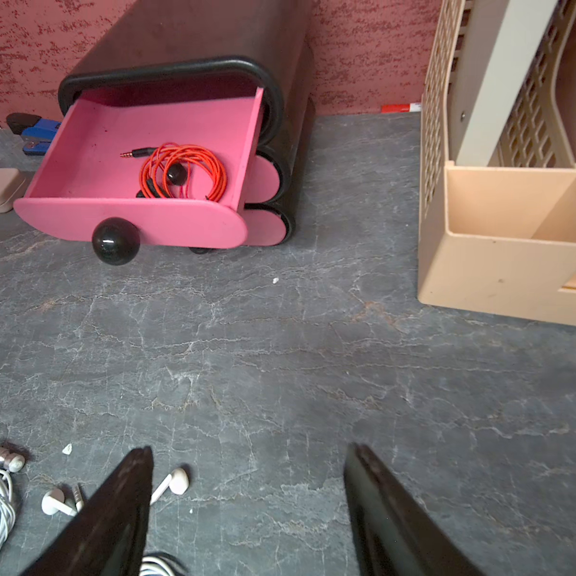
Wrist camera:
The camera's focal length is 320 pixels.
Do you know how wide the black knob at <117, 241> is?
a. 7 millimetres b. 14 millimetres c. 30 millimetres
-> c
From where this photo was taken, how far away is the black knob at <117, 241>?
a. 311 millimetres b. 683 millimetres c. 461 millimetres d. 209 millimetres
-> d
